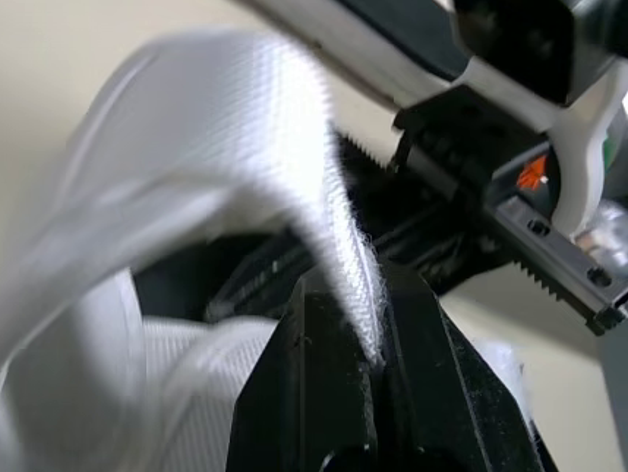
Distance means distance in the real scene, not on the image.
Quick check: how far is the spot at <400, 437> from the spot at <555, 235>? 116 mm
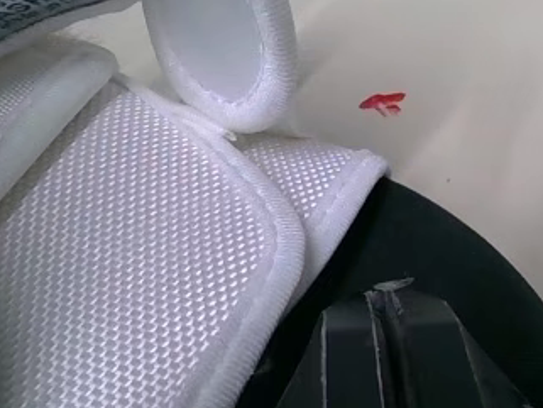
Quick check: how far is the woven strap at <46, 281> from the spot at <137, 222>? 16 mm
